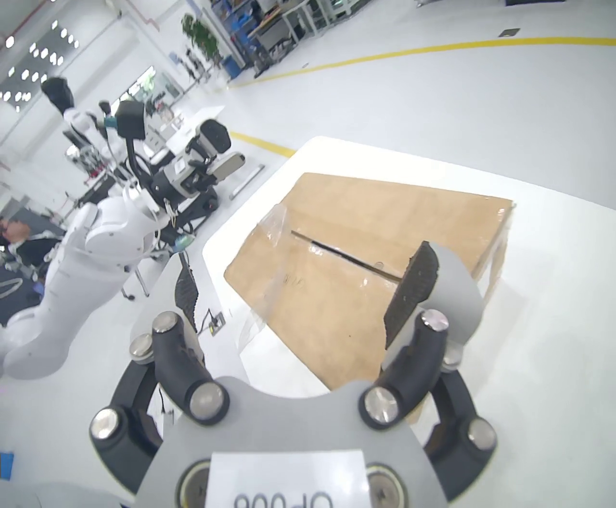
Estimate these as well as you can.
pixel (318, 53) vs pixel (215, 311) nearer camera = Pixel (215, 311).
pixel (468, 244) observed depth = 0.20 meters.
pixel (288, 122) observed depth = 2.56 meters.
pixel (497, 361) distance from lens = 0.27 meters.
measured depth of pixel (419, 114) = 1.50 meters.
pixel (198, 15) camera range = 4.94 meters.
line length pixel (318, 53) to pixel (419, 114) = 2.87 meters.
